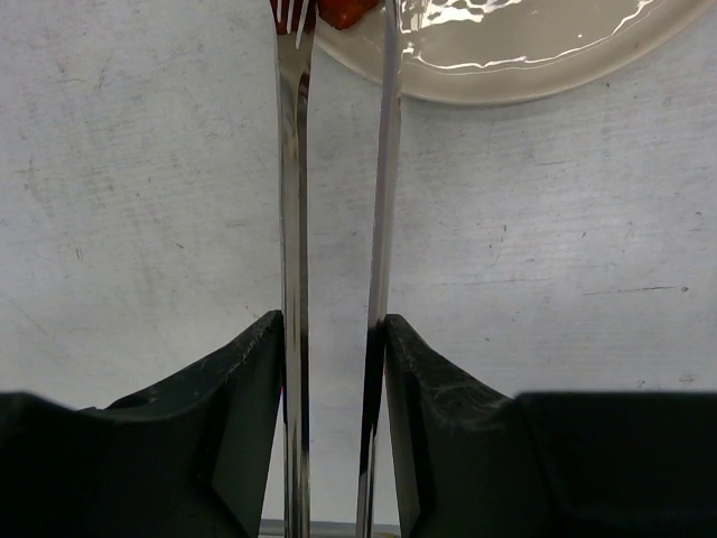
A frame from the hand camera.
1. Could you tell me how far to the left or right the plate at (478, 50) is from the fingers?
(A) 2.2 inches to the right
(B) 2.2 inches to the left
(A)
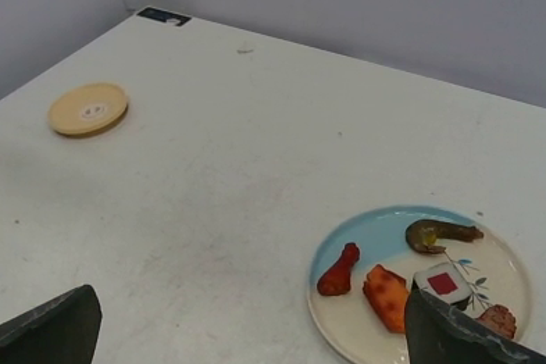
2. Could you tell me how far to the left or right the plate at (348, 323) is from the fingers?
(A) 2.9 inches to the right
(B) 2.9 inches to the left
(A)
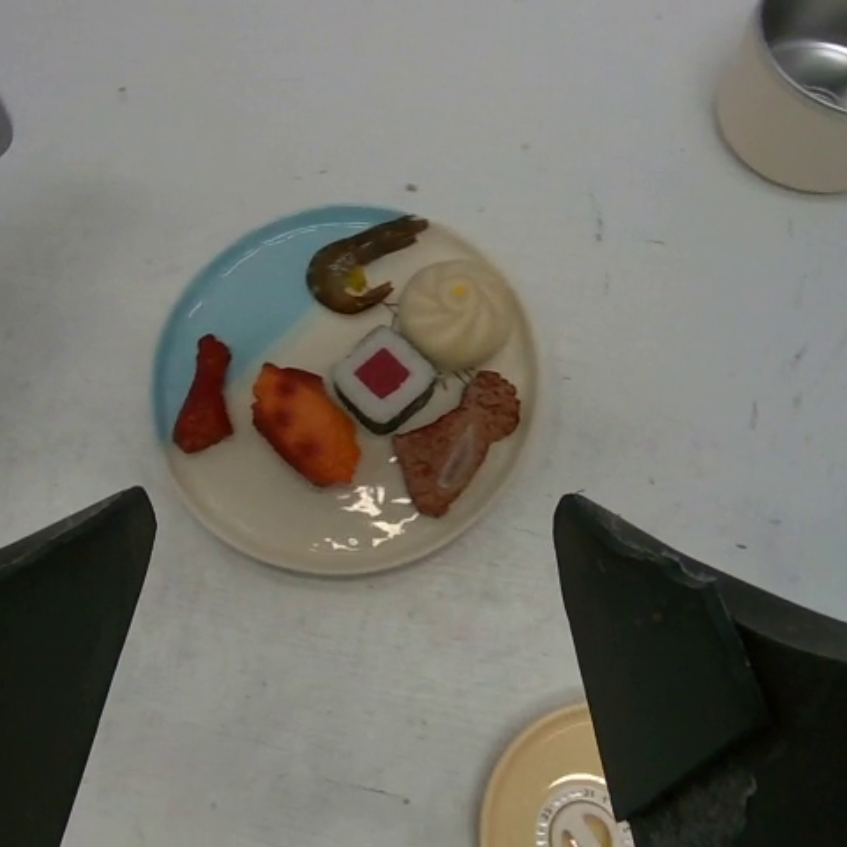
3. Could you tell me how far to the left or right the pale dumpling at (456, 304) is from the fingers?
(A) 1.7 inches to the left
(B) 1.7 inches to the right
(B)
